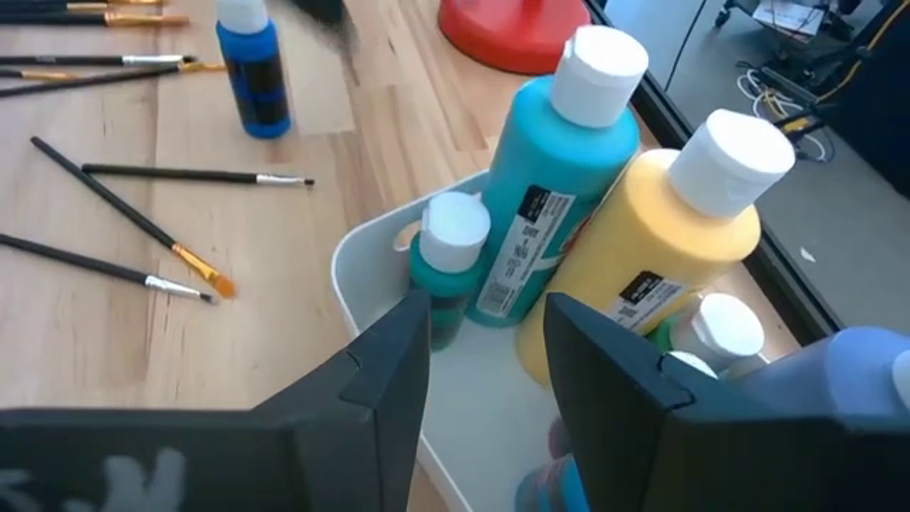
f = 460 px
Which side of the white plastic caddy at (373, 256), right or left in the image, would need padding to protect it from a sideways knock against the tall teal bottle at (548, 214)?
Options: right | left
right
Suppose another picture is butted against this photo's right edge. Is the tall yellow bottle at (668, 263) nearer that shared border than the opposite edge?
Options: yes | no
yes
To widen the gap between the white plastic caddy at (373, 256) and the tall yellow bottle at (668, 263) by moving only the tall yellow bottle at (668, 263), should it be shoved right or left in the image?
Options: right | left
right
